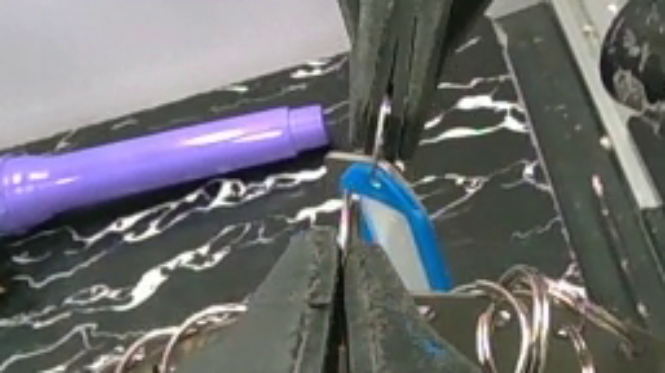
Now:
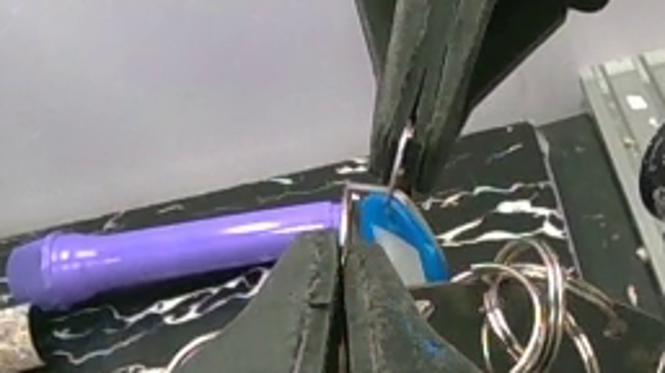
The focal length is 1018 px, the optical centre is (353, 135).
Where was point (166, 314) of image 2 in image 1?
[126, 232]
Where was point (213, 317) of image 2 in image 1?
[174, 233]
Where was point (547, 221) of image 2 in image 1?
[508, 115]
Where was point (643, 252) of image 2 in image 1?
[606, 141]
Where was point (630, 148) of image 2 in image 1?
[589, 36]
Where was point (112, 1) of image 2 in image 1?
out of view
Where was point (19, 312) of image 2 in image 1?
out of view
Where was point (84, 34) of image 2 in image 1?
out of view
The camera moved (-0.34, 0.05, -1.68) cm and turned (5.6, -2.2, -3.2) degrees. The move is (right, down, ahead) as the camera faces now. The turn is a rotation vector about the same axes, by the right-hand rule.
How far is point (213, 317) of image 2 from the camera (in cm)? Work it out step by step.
Match in image 1: (174, 233)
Lens distortion: small
With the camera's turn undone = (174, 233) rotated by (-5.6, 2.2, 3.2) degrees = (204, 325)
Disparity in x = 204 − 213 = -9 px, too small to triangulate
Depth by eye ≈ 62.0 cm
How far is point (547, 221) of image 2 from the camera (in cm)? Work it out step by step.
Match in image 1: (508, 115)
Lens distortion: small
With the camera's turn undone = (508, 115) rotated by (-5.6, 2.2, 3.2) degrees = (547, 225)
Disparity in y = 225 − 221 = 4 px, too small to triangulate
Depth by eye ≈ 61.7 cm
